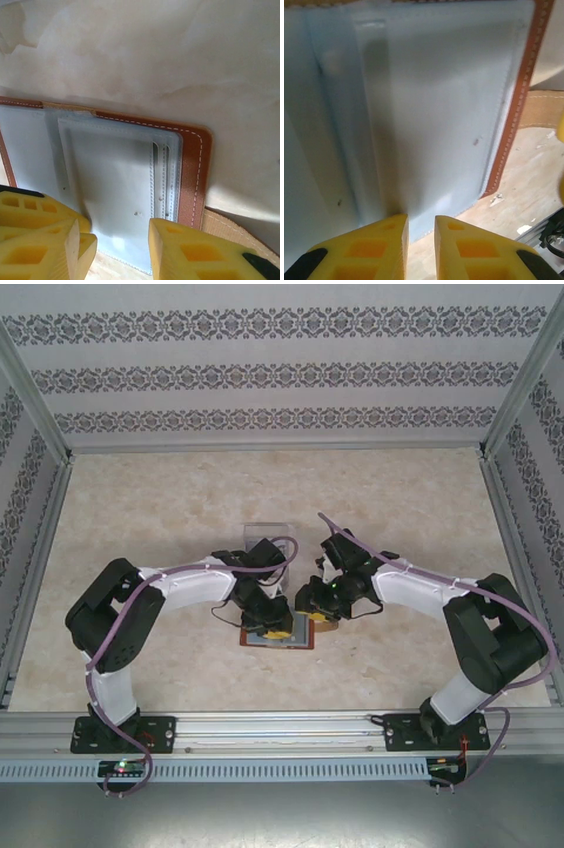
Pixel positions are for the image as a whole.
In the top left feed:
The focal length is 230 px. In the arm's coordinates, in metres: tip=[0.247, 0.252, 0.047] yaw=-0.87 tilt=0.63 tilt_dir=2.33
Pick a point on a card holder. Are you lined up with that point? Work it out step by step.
Card holder: pixel (100, 169)
Where the gripper would land, going straight down: (150, 189)
Error right in the image ≈ -0.029 m
Error up in the image ≈ 0.002 m
Image right, in the arm's axes = (cos(yaw), sin(yaw)) = (cos(-0.87), sin(-0.87)) = (0.645, -0.764)
Image up, in the arm's axes = (-sin(yaw), cos(yaw)) = (0.764, 0.645)
Move = error right × image right + error up × image up = -0.029 × (0.645, -0.764) + 0.002 × (0.764, 0.645) = (-0.017, 0.023) m
Target = tip + move = (0.247, 0.252) + (-0.017, 0.023) = (0.230, 0.275) m
Distance to move = √((-0.017)² + 0.023²) = 0.029 m
Lined up (within 0.02 m)? 0.029 ≥ 0.02, so no
